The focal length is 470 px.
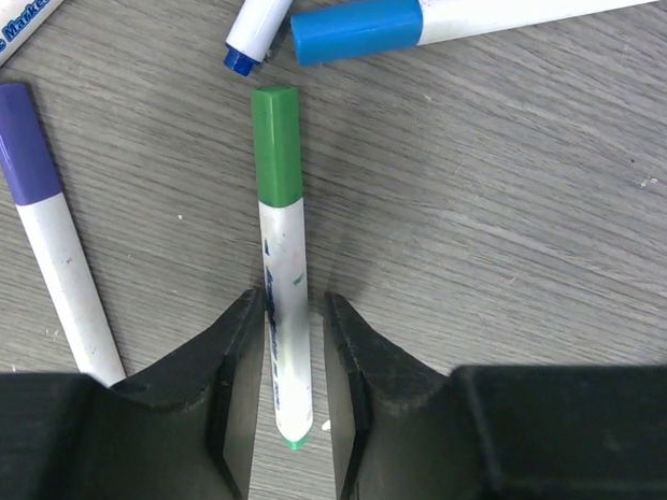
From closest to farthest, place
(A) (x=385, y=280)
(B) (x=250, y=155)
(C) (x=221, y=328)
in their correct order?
(C) (x=221, y=328)
(B) (x=250, y=155)
(A) (x=385, y=280)

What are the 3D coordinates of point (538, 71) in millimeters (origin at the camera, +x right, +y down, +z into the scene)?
(54, -47, 127)

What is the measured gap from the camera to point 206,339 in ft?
0.328

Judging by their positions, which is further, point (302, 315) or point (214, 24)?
point (302, 315)

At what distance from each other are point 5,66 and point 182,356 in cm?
9.1

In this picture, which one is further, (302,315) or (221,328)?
(302,315)

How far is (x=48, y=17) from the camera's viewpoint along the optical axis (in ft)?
0.362

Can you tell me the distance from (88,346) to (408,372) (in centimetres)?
10.7

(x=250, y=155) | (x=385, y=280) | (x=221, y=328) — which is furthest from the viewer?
(x=385, y=280)

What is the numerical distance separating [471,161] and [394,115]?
0.088 feet

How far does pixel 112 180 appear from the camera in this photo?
12.9 cm

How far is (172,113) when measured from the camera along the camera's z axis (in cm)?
12.3

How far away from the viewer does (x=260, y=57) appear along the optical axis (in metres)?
0.112

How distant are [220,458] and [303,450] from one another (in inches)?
4.73

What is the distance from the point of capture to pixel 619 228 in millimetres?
150

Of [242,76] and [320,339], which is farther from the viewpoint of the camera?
[320,339]

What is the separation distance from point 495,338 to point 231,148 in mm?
108

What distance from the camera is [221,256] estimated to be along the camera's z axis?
14.2 centimetres

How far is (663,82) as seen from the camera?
131 millimetres

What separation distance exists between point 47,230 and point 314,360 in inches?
3.69

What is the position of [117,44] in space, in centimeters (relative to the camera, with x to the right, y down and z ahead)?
(-5.5, -5.3, 11.4)

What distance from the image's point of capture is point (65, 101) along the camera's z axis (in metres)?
0.119

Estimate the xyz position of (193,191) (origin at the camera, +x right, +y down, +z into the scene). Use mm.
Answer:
(-41, -17, 133)
